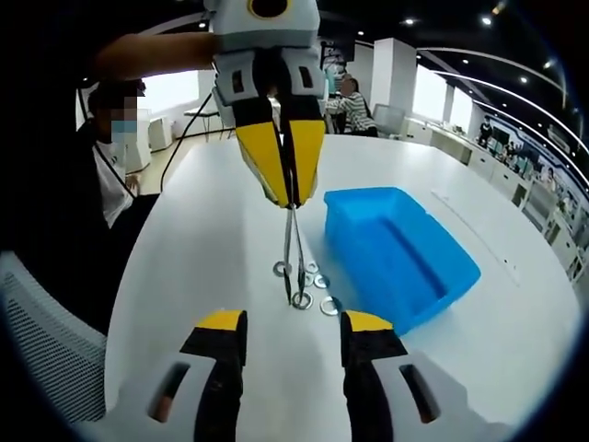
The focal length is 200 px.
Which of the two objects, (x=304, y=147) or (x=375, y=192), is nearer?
(x=304, y=147)

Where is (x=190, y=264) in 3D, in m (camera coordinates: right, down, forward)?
(-0.119, 0.044, 0.194)

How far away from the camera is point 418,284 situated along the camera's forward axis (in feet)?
0.587

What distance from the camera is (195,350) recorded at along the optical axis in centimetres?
6.2

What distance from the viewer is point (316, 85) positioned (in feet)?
0.342

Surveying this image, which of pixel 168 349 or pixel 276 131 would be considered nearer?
pixel 276 131

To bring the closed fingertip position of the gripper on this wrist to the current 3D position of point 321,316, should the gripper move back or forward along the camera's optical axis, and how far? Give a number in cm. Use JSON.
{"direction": "forward", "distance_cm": 3.3}

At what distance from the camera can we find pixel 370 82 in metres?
3.163

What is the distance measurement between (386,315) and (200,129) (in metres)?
4.512

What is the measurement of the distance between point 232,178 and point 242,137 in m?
0.289

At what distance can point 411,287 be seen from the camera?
0.575 feet

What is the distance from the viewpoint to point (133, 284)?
0.160 meters

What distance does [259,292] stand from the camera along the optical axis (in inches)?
6.90

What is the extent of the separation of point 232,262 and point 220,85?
17.0 cm

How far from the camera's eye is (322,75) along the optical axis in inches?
4.20

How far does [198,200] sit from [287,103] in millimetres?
255

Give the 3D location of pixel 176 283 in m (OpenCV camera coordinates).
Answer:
(-0.126, 0.061, 0.173)

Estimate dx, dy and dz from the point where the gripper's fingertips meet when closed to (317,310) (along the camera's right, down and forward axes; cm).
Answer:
(1.6, 1.5, 3.7)

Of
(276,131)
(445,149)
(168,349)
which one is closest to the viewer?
(276,131)

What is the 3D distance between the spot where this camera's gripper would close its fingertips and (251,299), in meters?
0.062

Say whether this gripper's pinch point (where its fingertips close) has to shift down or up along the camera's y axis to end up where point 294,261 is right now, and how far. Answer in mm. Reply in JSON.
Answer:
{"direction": "up", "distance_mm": 23}

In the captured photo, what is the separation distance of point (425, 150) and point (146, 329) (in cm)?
104.4

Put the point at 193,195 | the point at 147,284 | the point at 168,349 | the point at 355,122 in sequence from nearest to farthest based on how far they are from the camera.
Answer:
the point at 168,349
the point at 147,284
the point at 193,195
the point at 355,122

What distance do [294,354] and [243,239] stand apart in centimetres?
14.6

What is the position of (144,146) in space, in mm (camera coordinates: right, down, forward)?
(-2508, -1311, 2335)

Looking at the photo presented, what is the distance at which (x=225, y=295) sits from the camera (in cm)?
17.0

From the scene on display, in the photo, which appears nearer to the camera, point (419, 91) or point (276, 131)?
point (276, 131)
